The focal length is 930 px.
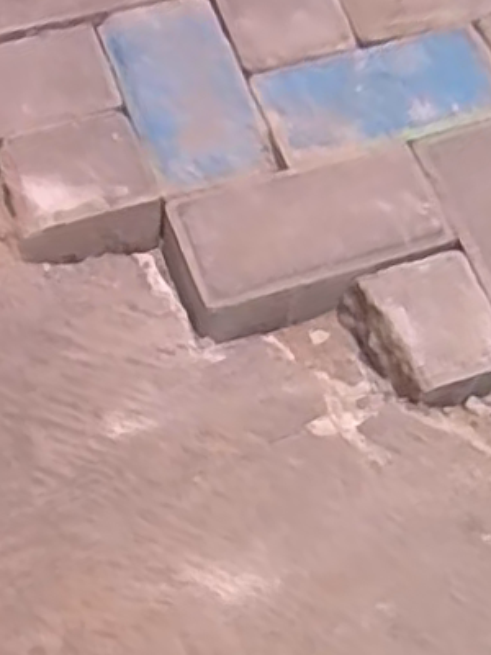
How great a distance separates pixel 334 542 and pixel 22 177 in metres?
0.37

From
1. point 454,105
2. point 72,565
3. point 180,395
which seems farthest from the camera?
point 454,105

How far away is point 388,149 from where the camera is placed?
2.549ft

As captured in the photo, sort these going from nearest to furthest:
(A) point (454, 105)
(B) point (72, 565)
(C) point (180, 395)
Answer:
1. (B) point (72, 565)
2. (C) point (180, 395)
3. (A) point (454, 105)

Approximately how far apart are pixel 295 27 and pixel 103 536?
1.523 ft

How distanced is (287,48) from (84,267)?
10.23 inches

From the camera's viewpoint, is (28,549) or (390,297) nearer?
(28,549)

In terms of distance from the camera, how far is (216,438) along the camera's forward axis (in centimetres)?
65.7

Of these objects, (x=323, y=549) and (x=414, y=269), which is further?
(x=414, y=269)

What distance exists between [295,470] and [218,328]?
5.19 inches

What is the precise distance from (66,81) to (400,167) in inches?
11.22

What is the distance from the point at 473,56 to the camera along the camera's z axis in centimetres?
83.0

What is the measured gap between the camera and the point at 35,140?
0.76m

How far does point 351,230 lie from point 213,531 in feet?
0.85

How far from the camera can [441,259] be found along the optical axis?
729 mm

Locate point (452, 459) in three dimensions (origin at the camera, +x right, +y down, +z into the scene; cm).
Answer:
(14.4, 9.3, 66.5)

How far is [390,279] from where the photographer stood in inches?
28.24

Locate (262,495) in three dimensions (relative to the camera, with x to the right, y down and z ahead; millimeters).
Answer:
(12, 116, 640)

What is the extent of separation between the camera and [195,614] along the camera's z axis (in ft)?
1.94

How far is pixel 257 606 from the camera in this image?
1.968ft

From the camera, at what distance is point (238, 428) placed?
0.66m

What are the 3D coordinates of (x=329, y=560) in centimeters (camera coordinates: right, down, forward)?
(5.6, 15.6, 61.9)

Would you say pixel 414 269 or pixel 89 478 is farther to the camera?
pixel 414 269
